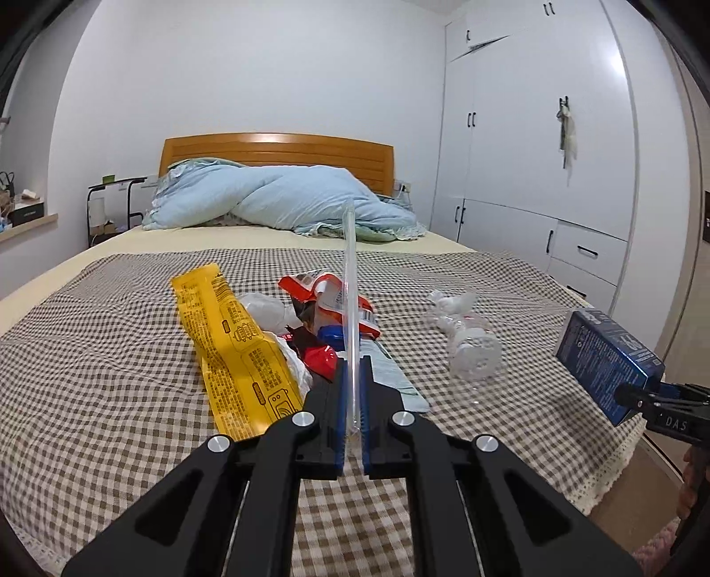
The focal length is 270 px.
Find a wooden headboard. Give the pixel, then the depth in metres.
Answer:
[275, 155], 1.716 metres

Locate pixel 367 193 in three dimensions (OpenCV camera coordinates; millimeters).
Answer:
(80, -551, 1368)

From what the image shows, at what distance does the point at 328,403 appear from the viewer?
0.088 m

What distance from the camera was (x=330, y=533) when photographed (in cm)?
13.0

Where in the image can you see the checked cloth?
(111, 337)

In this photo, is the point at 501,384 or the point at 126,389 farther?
the point at 501,384

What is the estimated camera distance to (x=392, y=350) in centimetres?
37.2

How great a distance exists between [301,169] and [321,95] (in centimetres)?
103.2

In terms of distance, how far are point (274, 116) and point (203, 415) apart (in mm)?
2112

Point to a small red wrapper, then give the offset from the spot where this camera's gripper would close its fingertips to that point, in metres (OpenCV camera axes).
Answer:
(320, 361), offset (-0.025, 0.015, 0.082)

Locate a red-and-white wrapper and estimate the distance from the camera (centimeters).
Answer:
[328, 292], 34.0 centimeters

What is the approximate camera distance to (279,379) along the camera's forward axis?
21.3 centimetres

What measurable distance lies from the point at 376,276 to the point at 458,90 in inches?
84.09

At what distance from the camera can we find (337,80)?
5.438 ft

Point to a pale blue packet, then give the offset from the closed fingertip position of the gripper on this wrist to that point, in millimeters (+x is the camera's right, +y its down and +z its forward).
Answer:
(393,377), offset (47, 55, 168)

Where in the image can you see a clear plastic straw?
(350,284)

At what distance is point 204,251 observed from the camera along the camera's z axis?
0.758 m

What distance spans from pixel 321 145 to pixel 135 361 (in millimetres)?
1951

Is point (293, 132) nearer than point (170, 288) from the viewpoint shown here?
No

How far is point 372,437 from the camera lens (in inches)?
2.82

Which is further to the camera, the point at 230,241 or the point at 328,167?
the point at 328,167

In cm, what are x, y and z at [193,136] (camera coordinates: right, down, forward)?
(-115.7, -118.4, 148.5)

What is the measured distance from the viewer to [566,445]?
0.195 m
